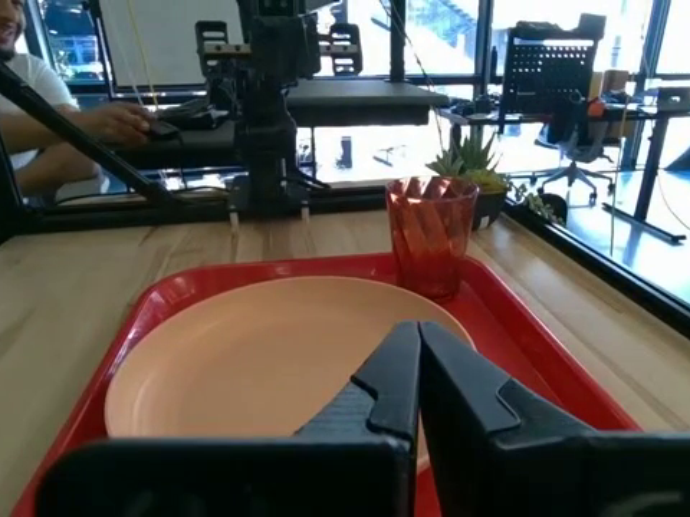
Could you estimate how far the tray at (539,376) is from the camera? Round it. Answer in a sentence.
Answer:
The depth is 14 in.
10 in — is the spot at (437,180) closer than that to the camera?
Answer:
no
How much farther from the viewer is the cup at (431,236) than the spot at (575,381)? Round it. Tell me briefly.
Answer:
5 in.
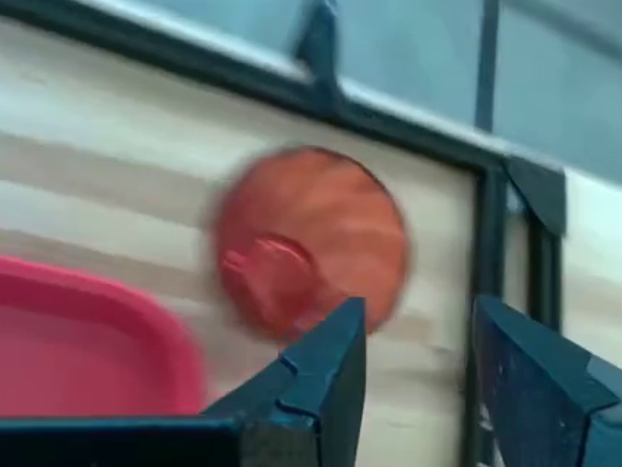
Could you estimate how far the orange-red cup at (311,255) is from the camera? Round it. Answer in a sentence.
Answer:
The depth is 13 in.
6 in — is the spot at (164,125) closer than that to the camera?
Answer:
no
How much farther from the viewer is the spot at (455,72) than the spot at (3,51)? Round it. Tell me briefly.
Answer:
49 in.
